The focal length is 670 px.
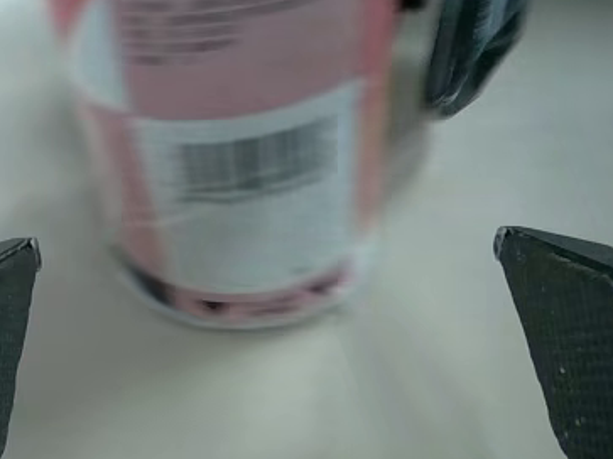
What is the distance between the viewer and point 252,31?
9.7cm

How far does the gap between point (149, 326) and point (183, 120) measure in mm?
53

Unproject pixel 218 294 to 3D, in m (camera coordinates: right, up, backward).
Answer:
(-0.018, -0.013, -0.136)

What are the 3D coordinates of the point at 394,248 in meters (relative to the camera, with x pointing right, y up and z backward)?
(0.020, -0.004, -0.157)

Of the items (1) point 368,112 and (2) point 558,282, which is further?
(1) point 368,112

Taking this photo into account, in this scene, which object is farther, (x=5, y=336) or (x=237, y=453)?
(x=237, y=453)

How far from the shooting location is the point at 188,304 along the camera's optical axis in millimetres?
140

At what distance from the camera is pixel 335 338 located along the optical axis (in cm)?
13.8

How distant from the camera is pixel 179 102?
4.12 inches

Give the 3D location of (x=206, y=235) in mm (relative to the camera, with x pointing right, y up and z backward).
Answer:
(-19, -1, -126)

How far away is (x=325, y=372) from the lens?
0.13 m

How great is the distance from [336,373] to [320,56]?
2.43 inches

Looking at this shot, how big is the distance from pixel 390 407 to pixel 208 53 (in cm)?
7.2

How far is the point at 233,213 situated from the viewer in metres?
0.12

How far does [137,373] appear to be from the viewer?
0.434ft

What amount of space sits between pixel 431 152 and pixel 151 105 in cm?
9.8

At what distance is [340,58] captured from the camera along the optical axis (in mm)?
107

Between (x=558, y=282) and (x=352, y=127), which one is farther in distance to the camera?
(x=352, y=127)

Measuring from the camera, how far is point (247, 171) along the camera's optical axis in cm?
11.6

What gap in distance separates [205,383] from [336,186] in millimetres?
46
